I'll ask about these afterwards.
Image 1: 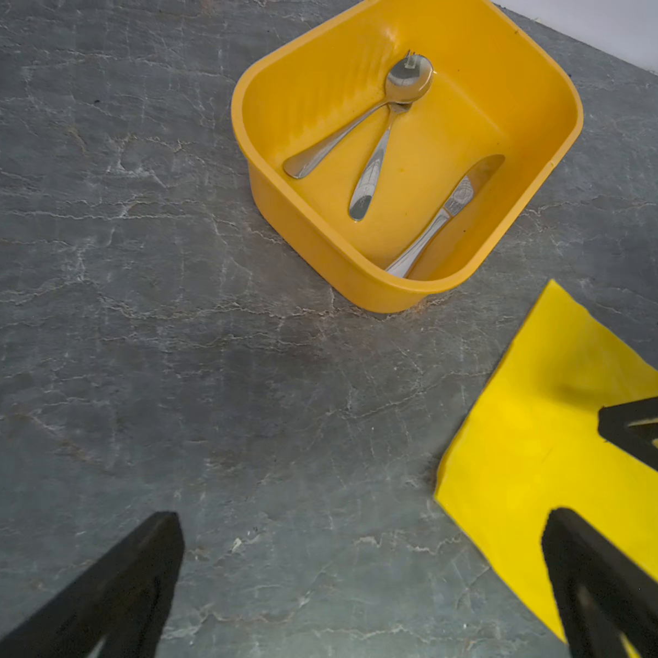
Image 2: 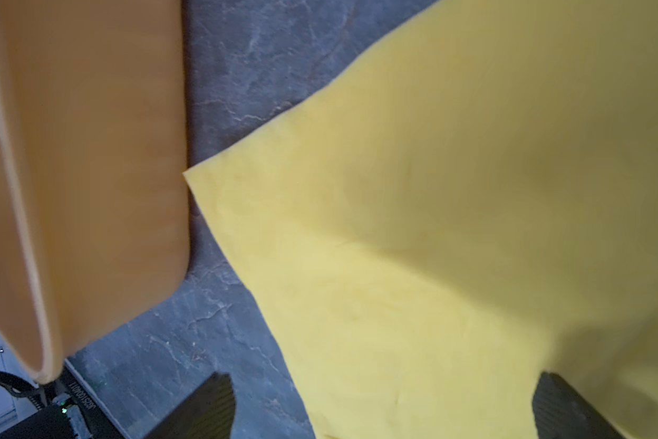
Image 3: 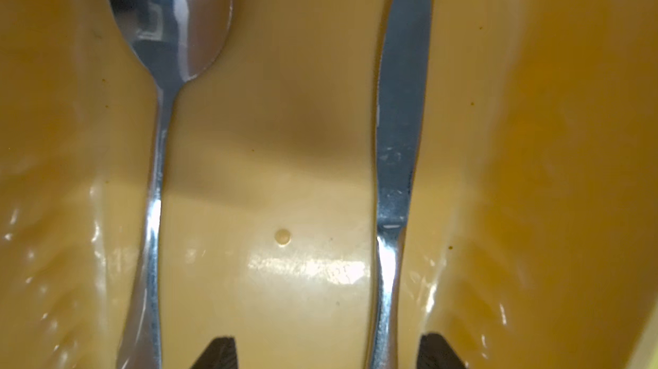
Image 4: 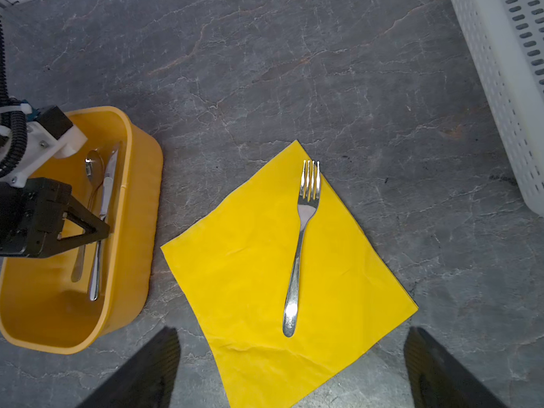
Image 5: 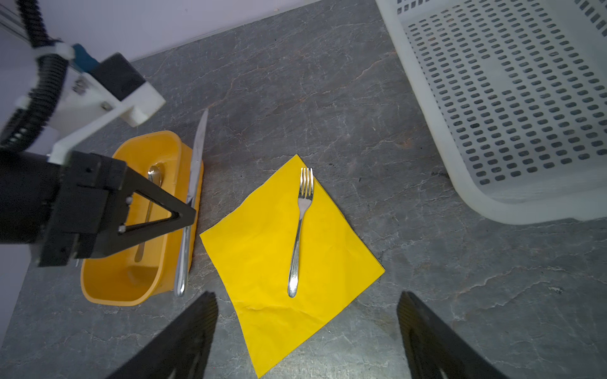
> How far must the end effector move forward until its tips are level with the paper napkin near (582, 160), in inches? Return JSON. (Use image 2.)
{"answer_in": 0.7}
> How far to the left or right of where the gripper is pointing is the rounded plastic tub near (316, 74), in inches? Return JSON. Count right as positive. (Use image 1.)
{"right_in": -0.8}
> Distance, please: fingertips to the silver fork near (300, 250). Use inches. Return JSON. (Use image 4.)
{"answer_in": 7.0}
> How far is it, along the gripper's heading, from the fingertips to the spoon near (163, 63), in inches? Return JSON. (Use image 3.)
{"answer_in": 1.9}
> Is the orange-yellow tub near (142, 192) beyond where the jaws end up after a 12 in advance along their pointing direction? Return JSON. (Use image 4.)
{"answer": false}
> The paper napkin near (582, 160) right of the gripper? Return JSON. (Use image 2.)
{"answer": true}
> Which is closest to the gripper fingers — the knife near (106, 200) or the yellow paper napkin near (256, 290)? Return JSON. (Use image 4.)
{"answer": "yellow paper napkin"}
